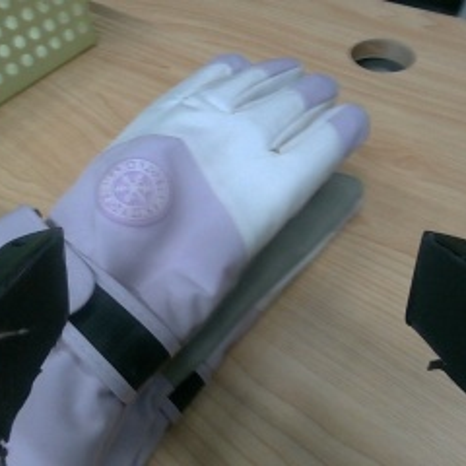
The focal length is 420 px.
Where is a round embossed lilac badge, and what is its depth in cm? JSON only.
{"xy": [134, 189], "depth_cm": 16.4}
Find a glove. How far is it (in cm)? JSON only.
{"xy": [214, 167], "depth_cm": 17.9}
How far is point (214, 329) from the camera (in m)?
0.187
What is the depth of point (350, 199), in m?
0.236
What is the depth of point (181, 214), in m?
0.169
